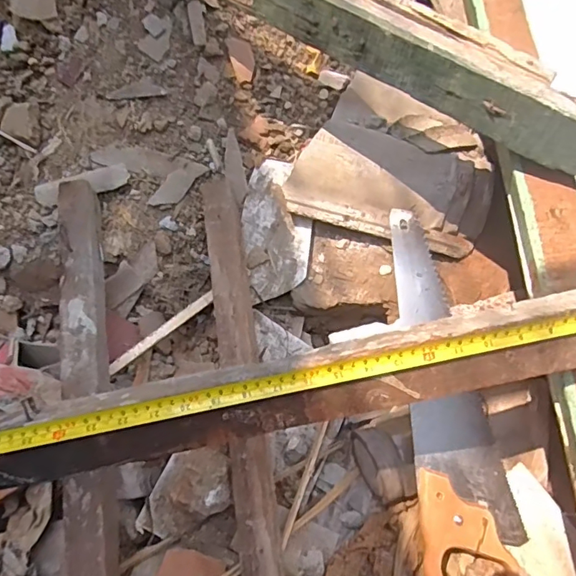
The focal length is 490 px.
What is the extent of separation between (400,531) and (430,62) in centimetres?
53.9

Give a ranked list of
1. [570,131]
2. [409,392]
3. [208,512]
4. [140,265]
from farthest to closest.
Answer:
[140,265], [208,512], [570,131], [409,392]

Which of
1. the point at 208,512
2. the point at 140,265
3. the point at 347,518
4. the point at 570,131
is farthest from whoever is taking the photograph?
the point at 140,265

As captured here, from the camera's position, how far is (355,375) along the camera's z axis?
40.1cm

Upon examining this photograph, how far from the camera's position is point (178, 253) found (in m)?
0.700

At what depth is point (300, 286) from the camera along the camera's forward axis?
692 millimetres

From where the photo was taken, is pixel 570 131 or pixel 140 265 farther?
pixel 140 265

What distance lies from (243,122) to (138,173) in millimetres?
169

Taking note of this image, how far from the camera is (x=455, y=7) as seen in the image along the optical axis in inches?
27.64

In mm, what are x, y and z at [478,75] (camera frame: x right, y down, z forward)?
(189, -210, 494)

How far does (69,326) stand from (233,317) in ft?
0.614

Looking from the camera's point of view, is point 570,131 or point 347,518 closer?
point 570,131

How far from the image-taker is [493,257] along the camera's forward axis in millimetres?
715

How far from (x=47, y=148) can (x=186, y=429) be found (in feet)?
1.671

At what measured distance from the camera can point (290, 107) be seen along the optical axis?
0.737 meters

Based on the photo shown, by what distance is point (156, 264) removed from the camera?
2.297ft

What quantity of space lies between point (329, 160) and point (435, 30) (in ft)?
0.681

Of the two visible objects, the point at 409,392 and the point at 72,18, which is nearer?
the point at 409,392

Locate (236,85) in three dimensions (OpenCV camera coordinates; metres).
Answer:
(-0.076, -0.299, 0.737)

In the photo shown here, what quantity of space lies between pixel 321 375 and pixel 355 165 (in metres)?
0.371

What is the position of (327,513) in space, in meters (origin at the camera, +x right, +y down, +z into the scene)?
(0.052, 0.297, 0.639)

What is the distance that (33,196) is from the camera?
69.5cm

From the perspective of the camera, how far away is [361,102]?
0.738m
